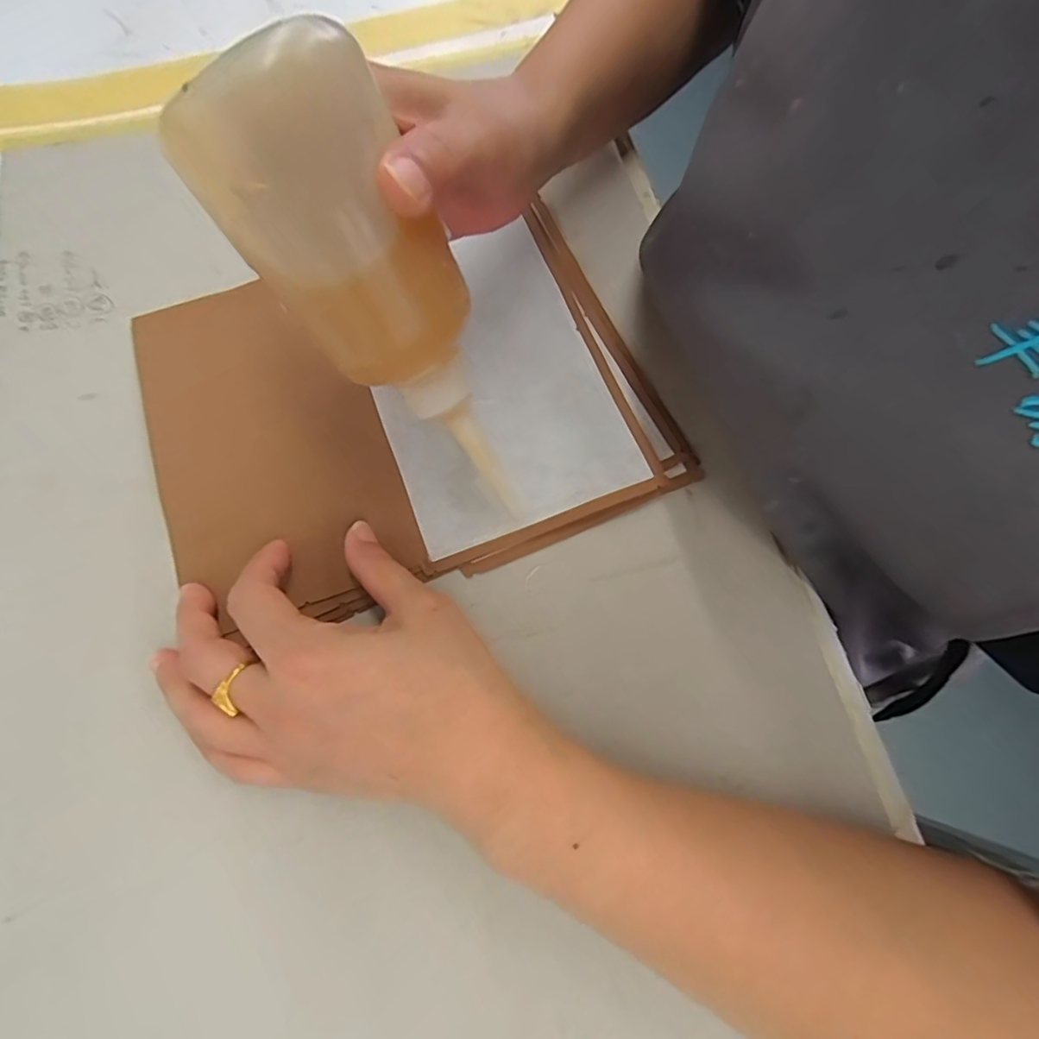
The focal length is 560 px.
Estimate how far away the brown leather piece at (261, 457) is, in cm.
27.4
